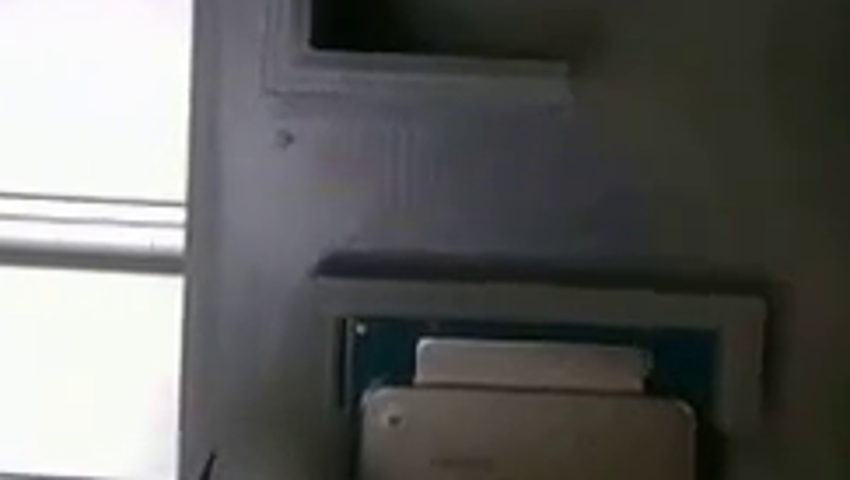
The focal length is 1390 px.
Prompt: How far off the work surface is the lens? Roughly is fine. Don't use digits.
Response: Nineteen centimetres.

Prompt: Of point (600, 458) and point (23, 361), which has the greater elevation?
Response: Point (600, 458).

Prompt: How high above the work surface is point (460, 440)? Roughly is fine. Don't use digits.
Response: Two centimetres.

